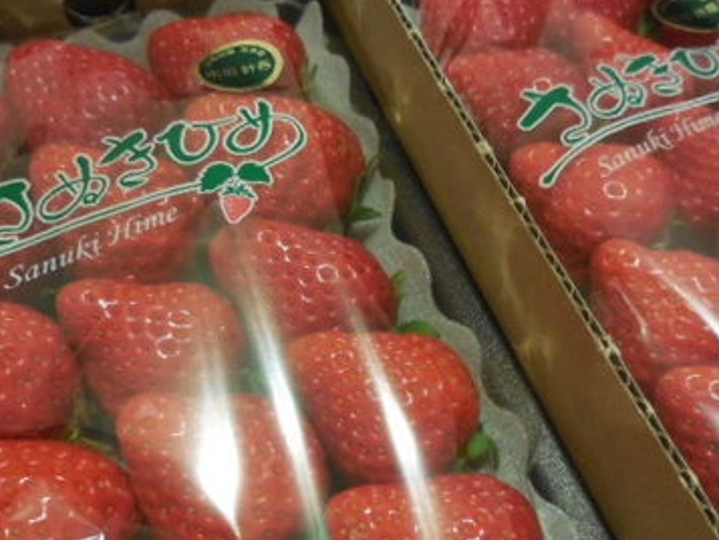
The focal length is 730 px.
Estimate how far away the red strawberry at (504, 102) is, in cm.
20.2
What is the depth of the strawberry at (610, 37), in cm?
21.8
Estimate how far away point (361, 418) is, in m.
0.130
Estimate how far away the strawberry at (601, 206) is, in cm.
19.4
